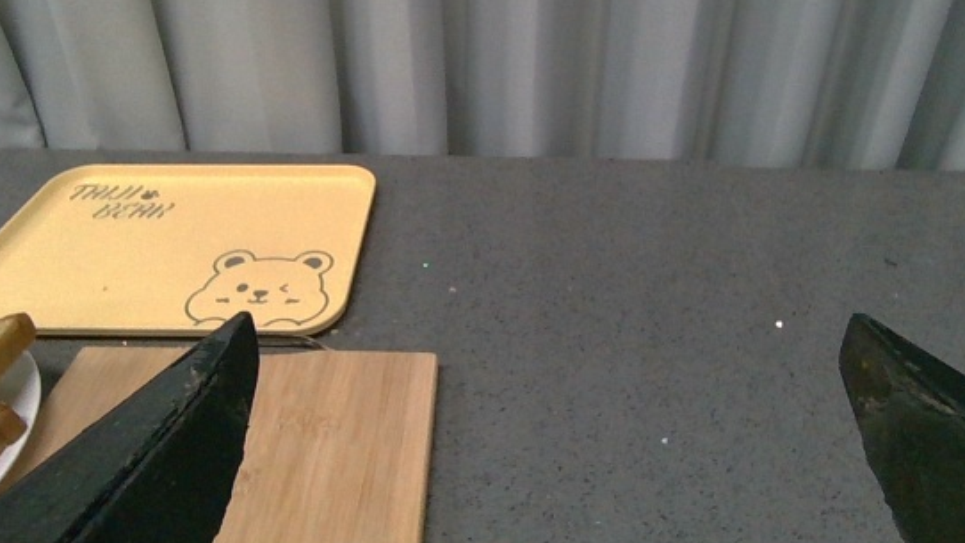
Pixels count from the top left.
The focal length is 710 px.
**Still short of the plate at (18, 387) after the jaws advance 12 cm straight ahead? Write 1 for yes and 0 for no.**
1

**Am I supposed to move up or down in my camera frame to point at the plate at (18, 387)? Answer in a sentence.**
Nudge it down.

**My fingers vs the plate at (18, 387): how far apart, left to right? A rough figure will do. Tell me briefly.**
29 cm to the left, approximately.

